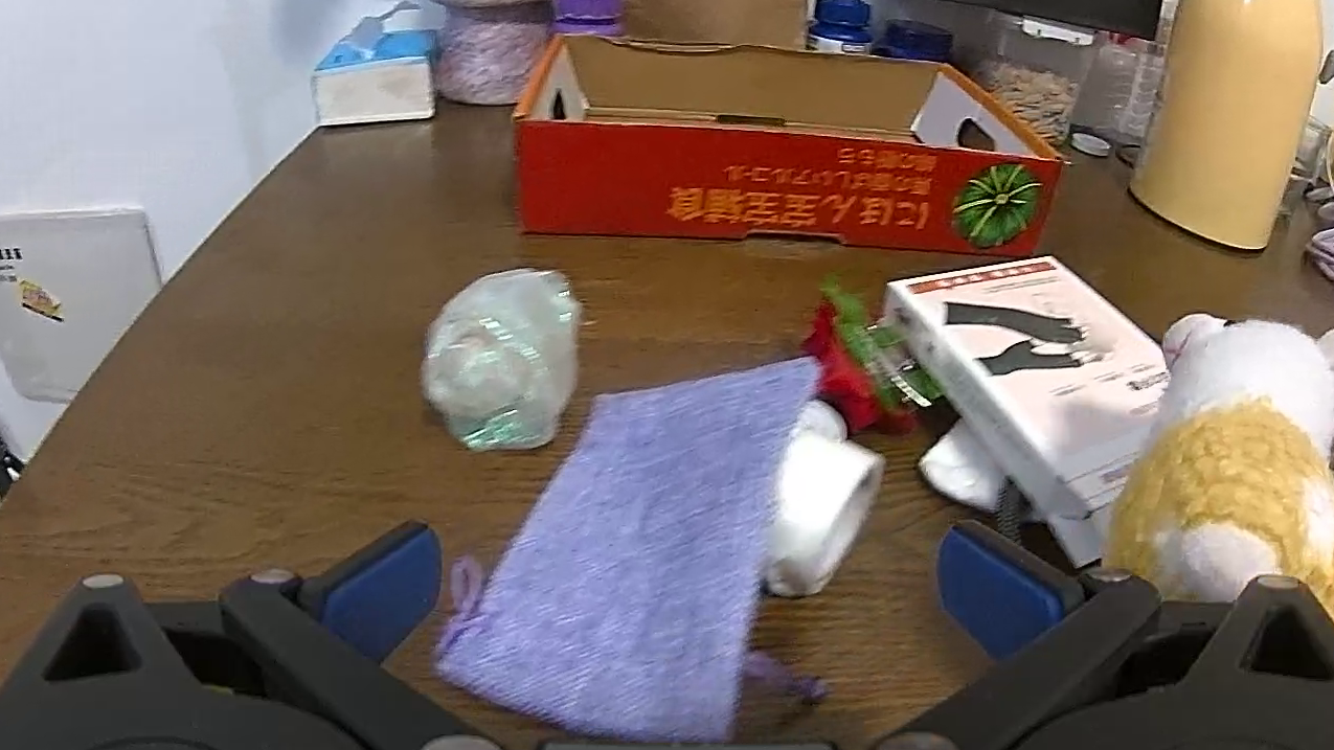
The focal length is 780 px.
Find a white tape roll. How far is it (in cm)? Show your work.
Position in the image: (828, 480)
Opposite edges: (789, 595), (842, 440)
Span in pixels = √((842 - 789)² + (595 - 440)²) = 164 px
Actual span ≈ 5.2 cm
Depth = focal length · actual span / span in pixels = 780 · 5.2 / 164 = 24.7 cm
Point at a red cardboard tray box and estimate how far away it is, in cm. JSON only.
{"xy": [641, 140], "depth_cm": 41.4}
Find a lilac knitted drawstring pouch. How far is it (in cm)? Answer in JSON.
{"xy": [612, 622], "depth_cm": 22.4}
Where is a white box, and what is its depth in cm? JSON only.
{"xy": [1042, 367], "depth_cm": 28.6}
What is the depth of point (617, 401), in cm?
31.1
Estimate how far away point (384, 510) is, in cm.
26.5
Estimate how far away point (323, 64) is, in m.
0.58
